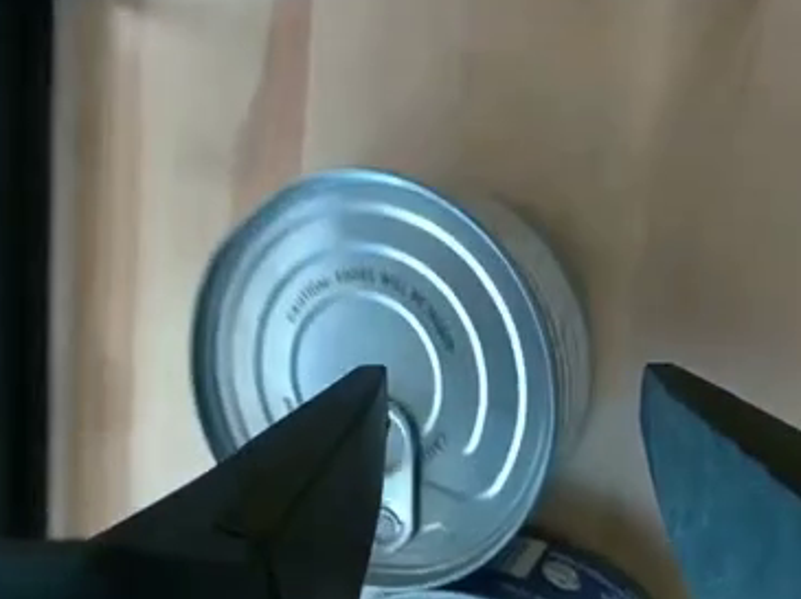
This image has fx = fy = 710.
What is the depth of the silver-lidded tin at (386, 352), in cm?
14.4
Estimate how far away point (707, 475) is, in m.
0.08
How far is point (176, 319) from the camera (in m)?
0.21
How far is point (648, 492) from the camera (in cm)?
15.4
